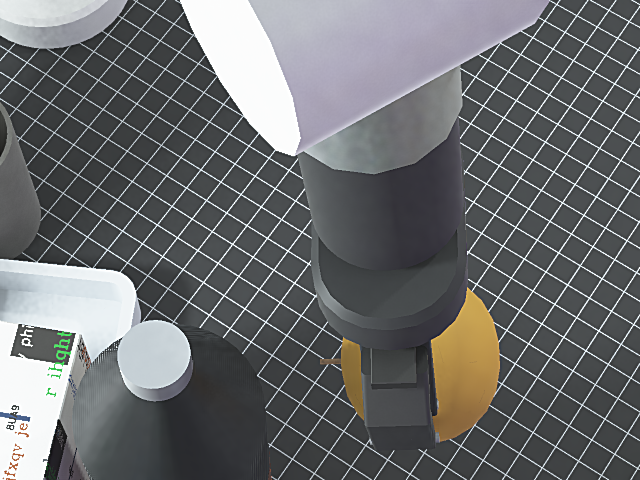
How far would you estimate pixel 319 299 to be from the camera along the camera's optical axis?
0.631 m

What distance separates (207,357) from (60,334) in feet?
0.426

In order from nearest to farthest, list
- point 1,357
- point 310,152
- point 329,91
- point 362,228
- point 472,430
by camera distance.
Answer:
point 329,91, point 310,152, point 362,228, point 1,357, point 472,430

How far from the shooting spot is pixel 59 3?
3.495ft

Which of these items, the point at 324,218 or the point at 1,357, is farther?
the point at 1,357

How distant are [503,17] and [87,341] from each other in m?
0.560

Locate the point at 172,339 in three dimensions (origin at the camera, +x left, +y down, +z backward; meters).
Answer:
(0.061, 0.041, -0.675)

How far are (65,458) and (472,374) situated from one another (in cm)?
22.6

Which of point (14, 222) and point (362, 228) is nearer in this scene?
point (362, 228)

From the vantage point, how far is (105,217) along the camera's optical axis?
1041mm

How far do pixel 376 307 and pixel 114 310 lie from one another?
42.3cm

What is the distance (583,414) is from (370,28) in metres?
0.563

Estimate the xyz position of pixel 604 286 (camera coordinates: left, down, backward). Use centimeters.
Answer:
(-17.8, 2.9, -102.3)

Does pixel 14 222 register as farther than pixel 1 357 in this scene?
Yes

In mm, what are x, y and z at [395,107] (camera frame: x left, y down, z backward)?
(-24, -42, -521)

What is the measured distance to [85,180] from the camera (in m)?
1.052

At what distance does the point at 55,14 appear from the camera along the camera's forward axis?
3.484ft

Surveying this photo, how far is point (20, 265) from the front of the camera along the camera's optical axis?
991 millimetres

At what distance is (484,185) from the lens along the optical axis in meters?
1.052

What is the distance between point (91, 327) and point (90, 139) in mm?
132

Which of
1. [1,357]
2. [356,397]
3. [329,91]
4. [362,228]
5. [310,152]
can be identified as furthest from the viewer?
[1,357]

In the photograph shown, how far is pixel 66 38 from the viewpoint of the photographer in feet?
3.541

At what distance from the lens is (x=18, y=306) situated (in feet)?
3.322
